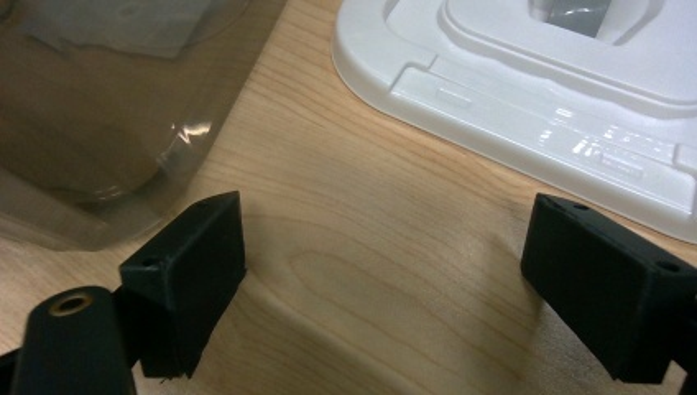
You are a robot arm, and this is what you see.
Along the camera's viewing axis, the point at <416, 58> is 12.4 cm out.
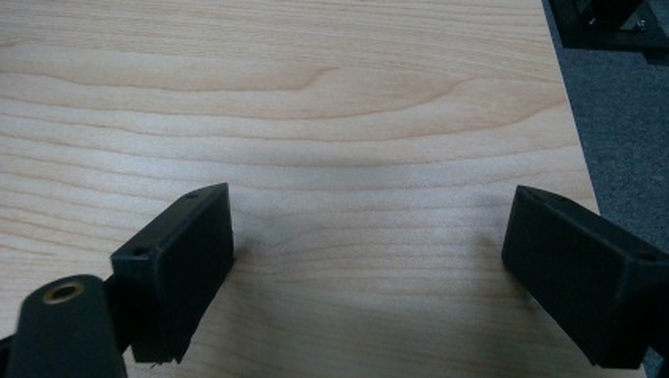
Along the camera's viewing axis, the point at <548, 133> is 12.1 cm out.
